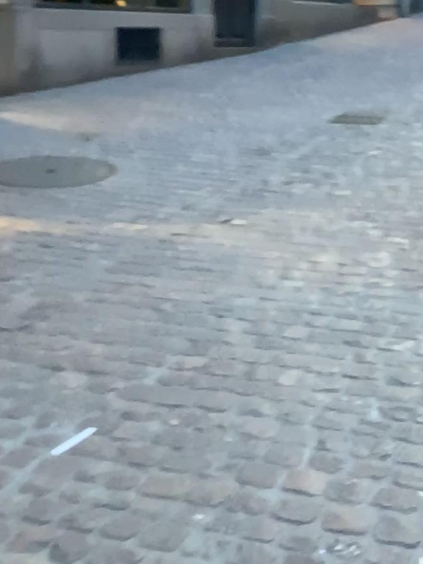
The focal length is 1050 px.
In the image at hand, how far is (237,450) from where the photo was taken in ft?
8.35

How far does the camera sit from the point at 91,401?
283cm

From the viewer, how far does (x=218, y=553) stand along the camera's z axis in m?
2.15

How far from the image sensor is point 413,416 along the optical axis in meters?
2.68

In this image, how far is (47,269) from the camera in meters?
3.94

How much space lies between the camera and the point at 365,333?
127 inches

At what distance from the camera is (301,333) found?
3.24 m

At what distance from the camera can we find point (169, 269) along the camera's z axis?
3896mm
